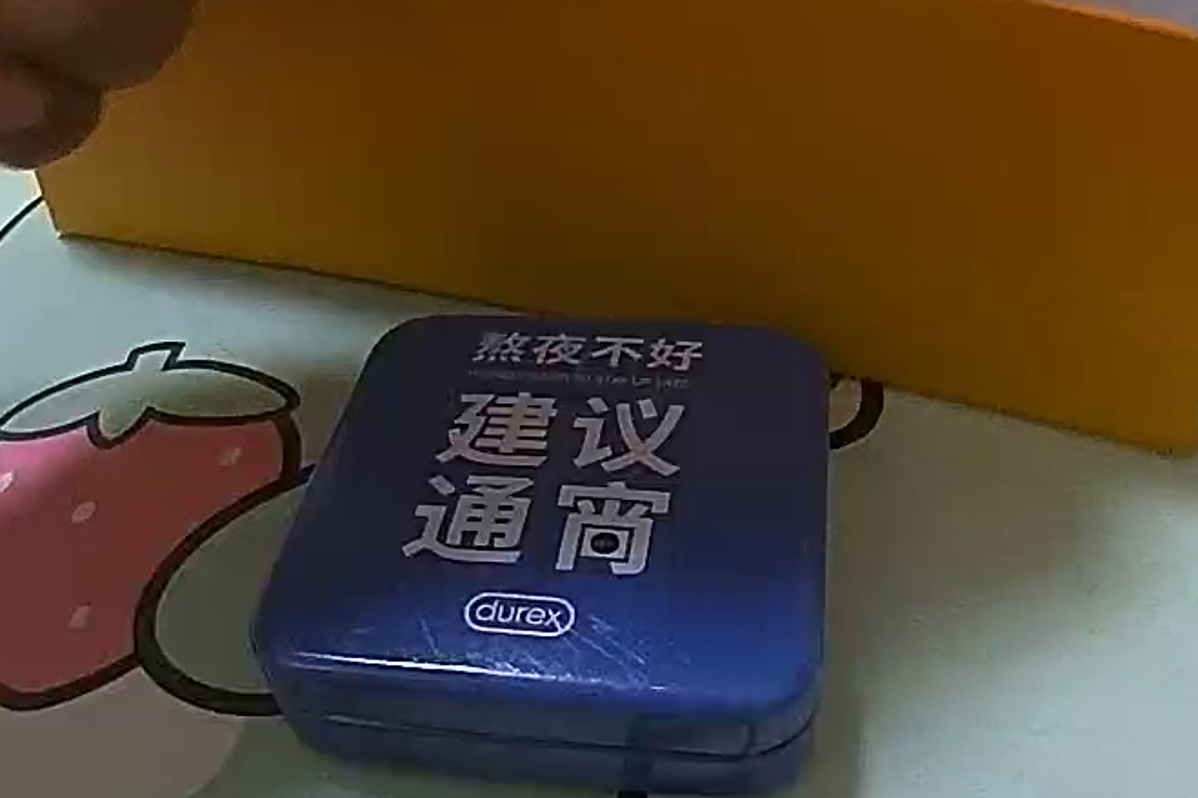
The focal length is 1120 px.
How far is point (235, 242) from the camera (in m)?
0.199
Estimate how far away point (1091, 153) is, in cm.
13.2
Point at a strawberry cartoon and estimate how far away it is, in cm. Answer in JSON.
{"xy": [111, 538], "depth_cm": 15.6}
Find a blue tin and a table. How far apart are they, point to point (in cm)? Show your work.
Blue tin: pixel (557, 557), depth ~ 12.4 cm
Table: pixel (1166, 611), depth ~ 14.2 cm
Gap across the image ~ 7.9 cm
Depth gap = 14.2 - 12.4 = 1.8 cm
Distance = sqrt(gap across the image**2 + depth gap**2) = sqrt(7.9**2 + 1.8**2) = 8.1 cm
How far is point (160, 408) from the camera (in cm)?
17.7
